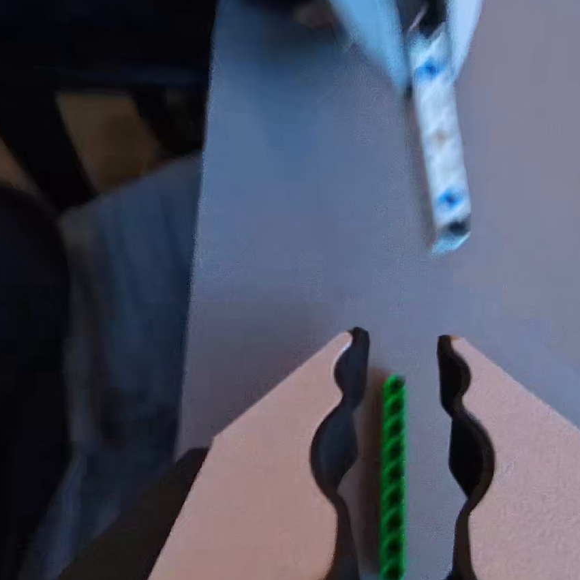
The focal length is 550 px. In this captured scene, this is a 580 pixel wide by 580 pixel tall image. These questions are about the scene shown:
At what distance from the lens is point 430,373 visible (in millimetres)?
195

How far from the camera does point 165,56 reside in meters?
0.38

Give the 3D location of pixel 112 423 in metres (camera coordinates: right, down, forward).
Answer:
(-0.102, 0.083, 0.349)

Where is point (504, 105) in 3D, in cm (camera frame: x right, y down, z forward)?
(9.8, -8.2, 25.3)

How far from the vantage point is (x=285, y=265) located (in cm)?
23.3

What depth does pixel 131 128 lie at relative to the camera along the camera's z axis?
1.37 metres

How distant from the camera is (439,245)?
0.15 meters

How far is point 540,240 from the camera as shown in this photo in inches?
8.43

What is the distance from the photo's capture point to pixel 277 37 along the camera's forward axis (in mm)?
301

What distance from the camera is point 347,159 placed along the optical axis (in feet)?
0.83

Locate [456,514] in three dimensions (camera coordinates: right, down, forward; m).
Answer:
(0.055, 0.075, 0.167)

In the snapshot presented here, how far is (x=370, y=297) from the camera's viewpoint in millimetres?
217
